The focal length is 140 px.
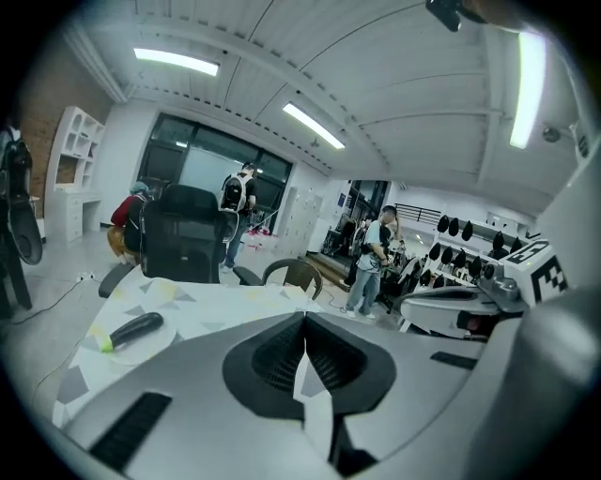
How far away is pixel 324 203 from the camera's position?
14.429 ft

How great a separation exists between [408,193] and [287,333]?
7.07 metres

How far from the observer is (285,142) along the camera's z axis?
308.8cm

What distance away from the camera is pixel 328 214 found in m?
4.58

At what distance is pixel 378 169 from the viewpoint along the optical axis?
2990mm

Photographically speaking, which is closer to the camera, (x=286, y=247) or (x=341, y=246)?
(x=286, y=247)

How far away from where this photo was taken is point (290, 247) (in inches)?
144.81

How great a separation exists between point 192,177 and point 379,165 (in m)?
4.06

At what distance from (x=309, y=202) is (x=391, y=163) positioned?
2.15 metres

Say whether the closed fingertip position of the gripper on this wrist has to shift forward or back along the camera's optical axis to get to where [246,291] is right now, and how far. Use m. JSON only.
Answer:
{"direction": "forward", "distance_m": 0.402}

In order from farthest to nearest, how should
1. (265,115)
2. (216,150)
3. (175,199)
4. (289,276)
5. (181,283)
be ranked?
(216,150), (265,115), (289,276), (175,199), (181,283)

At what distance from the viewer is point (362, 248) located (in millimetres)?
1756

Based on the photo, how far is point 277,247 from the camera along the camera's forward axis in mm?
3658

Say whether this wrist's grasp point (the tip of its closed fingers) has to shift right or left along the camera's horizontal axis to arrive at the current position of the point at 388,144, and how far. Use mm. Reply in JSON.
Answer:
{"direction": "right", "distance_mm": 1548}

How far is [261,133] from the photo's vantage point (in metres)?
2.73

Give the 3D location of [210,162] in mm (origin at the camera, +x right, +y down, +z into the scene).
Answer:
(-2101, -1822, 2660)

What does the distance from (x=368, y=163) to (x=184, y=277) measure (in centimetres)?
383.3

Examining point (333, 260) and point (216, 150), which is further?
point (333, 260)

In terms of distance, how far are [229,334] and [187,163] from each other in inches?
151.20

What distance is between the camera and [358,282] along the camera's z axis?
6.074ft

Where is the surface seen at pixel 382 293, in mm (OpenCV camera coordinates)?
(1511, 986, 2398)

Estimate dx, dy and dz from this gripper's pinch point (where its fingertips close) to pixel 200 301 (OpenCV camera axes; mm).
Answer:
(-324, 131, 254)

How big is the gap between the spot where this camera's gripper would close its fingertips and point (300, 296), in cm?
52.6

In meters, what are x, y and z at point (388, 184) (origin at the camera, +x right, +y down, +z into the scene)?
(3.261, -2.218, 4.727)

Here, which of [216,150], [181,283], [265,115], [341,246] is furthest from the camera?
[341,246]

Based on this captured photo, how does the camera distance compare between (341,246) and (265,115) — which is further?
(341,246)

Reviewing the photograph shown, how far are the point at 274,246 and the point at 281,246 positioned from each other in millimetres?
181
